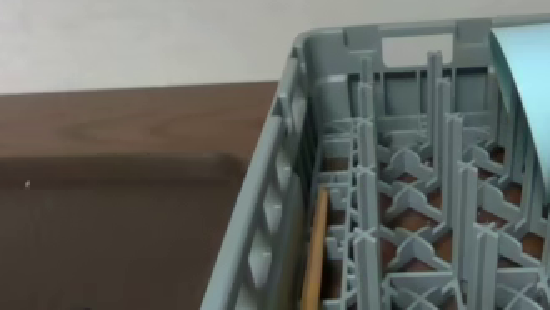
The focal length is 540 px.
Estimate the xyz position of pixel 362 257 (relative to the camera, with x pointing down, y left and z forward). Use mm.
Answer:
(46, -40, 241)

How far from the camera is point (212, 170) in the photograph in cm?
47.1

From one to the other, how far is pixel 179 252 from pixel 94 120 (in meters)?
0.266

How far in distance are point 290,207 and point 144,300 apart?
11.0cm

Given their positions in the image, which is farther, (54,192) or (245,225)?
(54,192)

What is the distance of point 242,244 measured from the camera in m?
0.232

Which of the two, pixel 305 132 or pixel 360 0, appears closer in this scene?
pixel 305 132

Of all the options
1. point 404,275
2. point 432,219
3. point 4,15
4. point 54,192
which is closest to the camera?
point 404,275

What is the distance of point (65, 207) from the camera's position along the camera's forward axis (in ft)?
1.507

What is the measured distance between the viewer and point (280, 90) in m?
0.359

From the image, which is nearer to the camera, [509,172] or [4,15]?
[509,172]

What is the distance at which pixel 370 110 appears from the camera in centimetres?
46.7

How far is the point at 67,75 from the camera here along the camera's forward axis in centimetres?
67.7

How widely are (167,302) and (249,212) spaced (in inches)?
5.04

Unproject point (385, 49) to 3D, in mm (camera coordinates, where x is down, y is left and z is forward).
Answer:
(-97, -102, 485)

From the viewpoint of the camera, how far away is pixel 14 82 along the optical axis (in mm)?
694

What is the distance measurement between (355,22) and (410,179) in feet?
0.759

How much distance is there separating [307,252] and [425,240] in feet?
0.246

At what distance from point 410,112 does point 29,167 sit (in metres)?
0.342

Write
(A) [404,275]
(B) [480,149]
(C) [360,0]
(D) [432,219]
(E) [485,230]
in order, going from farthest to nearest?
(C) [360,0] > (B) [480,149] > (D) [432,219] > (A) [404,275] > (E) [485,230]

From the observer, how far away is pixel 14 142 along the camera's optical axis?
1.910 feet

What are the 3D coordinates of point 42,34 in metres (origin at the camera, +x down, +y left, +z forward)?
(-0.136, 0.257, 0.653)

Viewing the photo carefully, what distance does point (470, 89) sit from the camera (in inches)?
17.93
